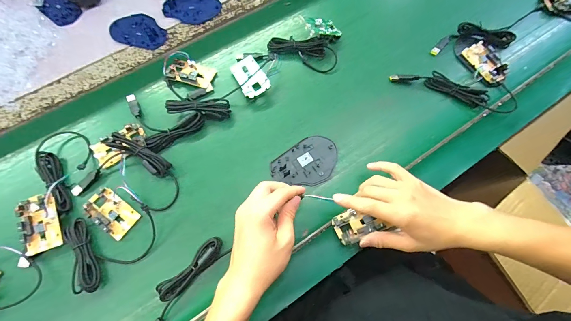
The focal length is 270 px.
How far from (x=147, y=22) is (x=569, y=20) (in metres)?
0.866

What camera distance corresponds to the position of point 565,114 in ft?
1.998

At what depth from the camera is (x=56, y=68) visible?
48.7cm

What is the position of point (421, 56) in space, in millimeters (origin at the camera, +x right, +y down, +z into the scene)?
(259, -199, 514)

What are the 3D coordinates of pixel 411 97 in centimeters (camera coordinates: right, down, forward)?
(21.9, -11.0, 46.9)

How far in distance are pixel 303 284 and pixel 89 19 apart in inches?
24.76

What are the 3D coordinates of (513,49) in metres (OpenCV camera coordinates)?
(0.446, -0.218, 0.528)

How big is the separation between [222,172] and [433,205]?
0.970 feet

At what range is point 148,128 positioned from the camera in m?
0.445

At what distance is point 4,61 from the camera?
47.5 cm

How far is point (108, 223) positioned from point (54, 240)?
7.0 cm

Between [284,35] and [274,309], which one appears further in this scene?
[284,35]

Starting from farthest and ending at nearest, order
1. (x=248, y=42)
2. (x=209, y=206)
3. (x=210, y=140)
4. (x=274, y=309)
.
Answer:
(x=248, y=42) > (x=210, y=140) > (x=209, y=206) > (x=274, y=309)

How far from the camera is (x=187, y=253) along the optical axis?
1.238 ft

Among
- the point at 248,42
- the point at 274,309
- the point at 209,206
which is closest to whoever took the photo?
the point at 274,309

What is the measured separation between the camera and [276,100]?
48.0 centimetres

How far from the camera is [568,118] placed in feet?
2.009

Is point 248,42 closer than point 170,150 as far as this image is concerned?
No

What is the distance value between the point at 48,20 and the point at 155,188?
42.3 centimetres

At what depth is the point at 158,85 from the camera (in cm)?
47.2

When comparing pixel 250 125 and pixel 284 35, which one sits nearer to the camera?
pixel 250 125

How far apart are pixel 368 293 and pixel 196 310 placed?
0.788ft

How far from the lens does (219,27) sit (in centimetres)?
52.3
